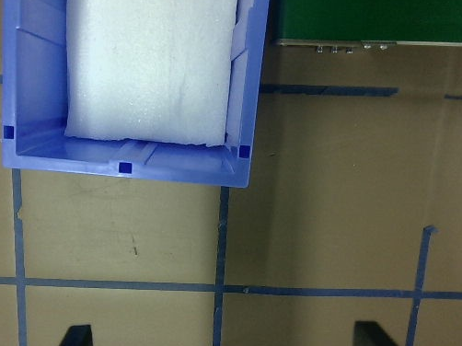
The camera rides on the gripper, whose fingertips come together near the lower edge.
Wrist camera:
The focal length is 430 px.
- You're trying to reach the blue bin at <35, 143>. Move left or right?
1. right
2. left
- 2
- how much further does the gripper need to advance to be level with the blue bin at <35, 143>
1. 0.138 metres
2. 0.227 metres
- 2
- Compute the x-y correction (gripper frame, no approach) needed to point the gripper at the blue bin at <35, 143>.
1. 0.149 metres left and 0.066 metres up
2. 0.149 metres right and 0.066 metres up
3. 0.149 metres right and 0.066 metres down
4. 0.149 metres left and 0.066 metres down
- 1
